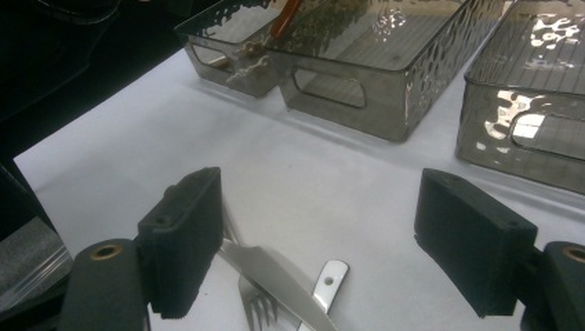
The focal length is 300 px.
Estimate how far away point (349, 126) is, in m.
0.30
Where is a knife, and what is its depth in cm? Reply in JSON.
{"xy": [250, 259], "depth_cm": 22.2}
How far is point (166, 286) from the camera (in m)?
0.07
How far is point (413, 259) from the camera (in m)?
0.20
